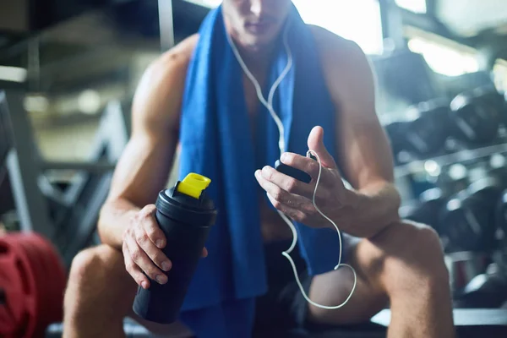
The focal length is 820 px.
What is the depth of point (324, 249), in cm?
126.1
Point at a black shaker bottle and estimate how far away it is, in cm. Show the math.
Location: (180, 246)
Edges: (156, 322), (198, 175)
Size in pixels = sqrt((198 - 156)^2 + (322 - 175)^2) = 153 px
Real size: about 21.5 cm
Distance from the camera = focal length * real size / size in pixels = 820 * 21.5 / 153 = 115.2 cm
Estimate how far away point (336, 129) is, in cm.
127.9
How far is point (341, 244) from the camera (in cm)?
126.5
